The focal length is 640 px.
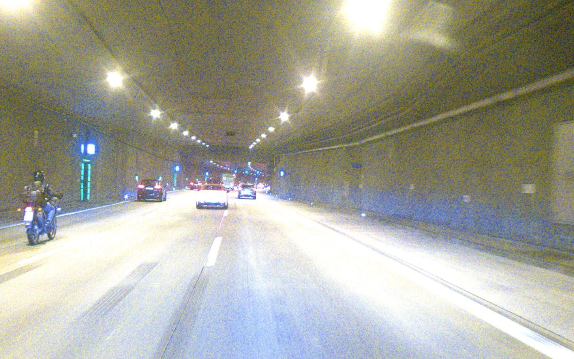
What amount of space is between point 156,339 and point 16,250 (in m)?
8.55

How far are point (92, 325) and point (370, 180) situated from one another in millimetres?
26984

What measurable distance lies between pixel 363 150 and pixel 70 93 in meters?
15.7

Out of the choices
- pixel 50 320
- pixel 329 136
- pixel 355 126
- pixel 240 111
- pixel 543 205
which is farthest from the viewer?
pixel 329 136

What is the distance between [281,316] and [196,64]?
14845mm

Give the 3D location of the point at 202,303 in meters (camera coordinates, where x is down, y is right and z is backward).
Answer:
(1.55, -1.10, -8.28)

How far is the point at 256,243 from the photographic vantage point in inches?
664

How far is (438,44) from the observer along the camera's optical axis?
1870 centimetres

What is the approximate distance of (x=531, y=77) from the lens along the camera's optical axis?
1553 centimetres

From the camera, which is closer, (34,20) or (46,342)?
(46,342)

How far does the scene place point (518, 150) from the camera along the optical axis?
52.7ft

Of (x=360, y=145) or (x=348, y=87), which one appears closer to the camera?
(x=348, y=87)

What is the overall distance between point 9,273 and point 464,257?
927 cm

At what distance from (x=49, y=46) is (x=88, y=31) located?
233cm

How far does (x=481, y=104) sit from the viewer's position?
17691 millimetres

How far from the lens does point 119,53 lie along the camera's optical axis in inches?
794

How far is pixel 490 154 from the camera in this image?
700 inches

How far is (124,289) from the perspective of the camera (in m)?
9.28

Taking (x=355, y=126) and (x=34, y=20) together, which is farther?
(x=355, y=126)

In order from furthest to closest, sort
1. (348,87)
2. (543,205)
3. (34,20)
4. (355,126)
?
(355,126)
(348,87)
(34,20)
(543,205)

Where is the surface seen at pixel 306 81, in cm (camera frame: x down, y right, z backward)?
(-312, 66, -2136)

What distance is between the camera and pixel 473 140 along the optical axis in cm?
1911

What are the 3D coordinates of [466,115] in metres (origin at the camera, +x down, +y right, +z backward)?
(-1.87, 5.50, -19.78)
